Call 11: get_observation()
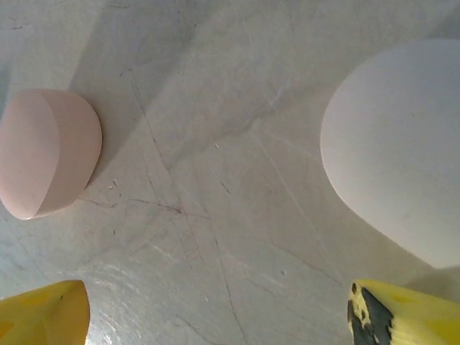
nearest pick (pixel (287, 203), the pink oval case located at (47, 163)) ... pixel (287, 203)
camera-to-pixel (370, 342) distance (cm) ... 8.3
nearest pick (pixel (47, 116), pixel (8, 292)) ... pixel (47, 116)
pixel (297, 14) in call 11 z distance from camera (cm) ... 10.3
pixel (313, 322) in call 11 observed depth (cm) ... 11.6
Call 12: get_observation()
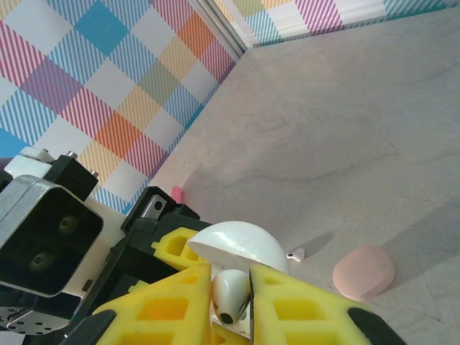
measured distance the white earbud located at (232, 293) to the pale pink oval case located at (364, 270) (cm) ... 24.4
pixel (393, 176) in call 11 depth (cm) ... 7.3
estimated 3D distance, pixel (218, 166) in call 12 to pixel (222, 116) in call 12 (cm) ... 16.6
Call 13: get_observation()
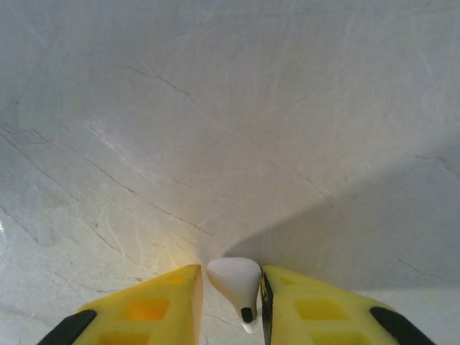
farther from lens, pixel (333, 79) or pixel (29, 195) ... pixel (29, 195)
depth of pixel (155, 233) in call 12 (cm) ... 15.8
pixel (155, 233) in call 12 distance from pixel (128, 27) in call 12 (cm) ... 67.5
